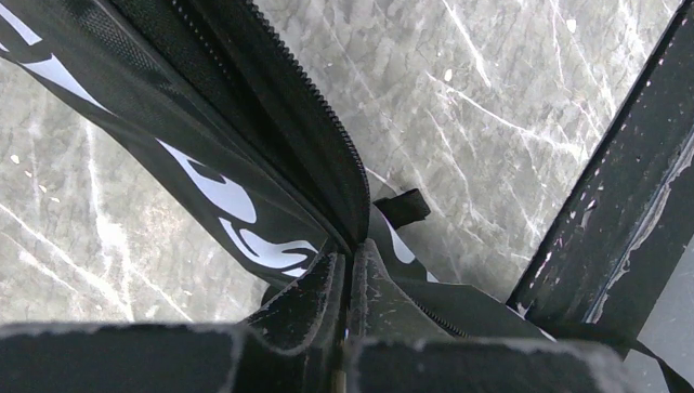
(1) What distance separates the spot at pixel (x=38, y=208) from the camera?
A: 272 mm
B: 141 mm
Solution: A
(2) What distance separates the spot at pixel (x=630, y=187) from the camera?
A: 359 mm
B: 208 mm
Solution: A
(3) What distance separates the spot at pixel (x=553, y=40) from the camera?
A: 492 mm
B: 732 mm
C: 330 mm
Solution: C
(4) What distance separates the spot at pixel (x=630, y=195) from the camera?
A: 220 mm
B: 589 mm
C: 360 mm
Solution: C
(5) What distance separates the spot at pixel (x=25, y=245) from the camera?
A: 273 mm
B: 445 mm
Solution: A
